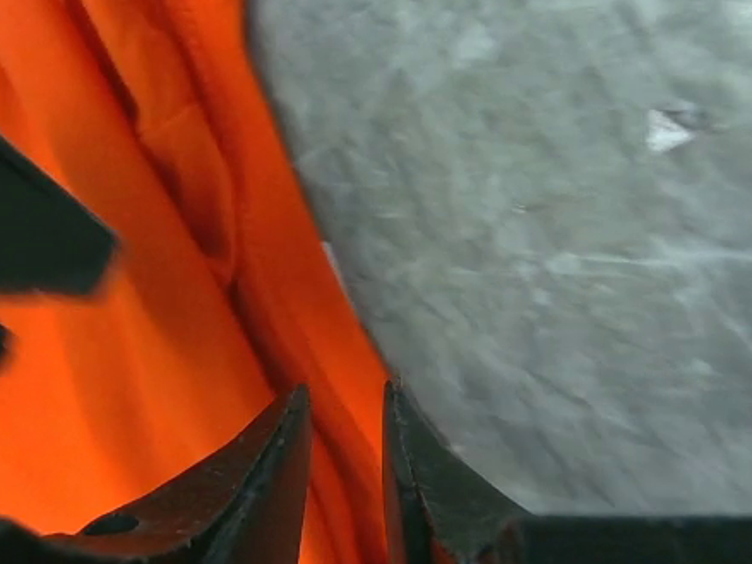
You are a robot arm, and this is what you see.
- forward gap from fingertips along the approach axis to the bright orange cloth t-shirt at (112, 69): 8.5 cm
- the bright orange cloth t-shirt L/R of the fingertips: left
